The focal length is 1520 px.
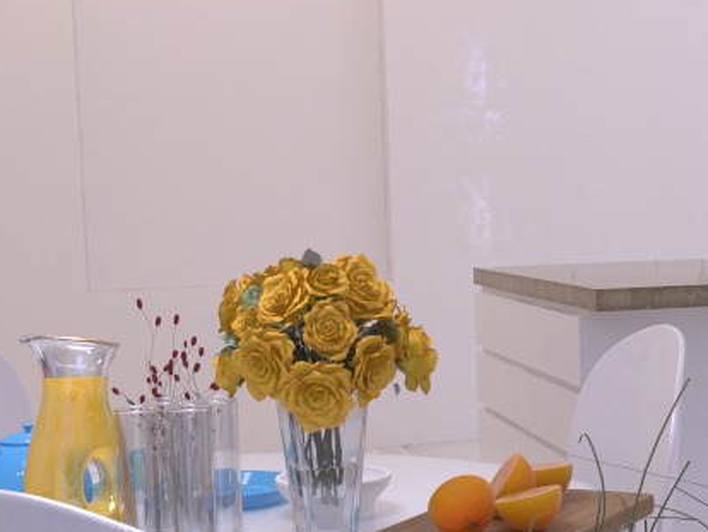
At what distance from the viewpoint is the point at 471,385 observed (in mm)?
6457

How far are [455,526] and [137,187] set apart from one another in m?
4.88

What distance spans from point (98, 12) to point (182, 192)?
0.78m

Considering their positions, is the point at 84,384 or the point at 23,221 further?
the point at 23,221

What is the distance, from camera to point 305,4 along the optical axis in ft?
21.1

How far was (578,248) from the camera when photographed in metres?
6.50

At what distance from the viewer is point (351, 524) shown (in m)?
1.65

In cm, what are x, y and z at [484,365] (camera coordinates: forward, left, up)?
(403, -35, -26)

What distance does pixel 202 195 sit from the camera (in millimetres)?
6417

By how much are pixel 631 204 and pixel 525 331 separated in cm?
309

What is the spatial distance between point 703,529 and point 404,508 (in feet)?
4.60

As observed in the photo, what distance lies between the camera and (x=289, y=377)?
5.17 feet

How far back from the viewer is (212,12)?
640cm

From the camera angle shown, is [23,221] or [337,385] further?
[23,221]

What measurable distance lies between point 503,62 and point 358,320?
16.0ft

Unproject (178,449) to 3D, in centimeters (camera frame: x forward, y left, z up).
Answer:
(162, 18, -19)

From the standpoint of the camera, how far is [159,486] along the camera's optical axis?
5.40 ft

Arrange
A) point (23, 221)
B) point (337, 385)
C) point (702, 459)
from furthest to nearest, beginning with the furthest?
1. point (23, 221)
2. point (702, 459)
3. point (337, 385)

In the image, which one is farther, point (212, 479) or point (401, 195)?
point (401, 195)

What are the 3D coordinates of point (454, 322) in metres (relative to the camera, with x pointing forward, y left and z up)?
(6.43, -0.42, -0.24)

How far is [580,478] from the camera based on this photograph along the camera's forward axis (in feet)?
7.42

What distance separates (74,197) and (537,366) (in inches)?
125

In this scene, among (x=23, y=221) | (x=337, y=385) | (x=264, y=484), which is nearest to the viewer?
(x=337, y=385)
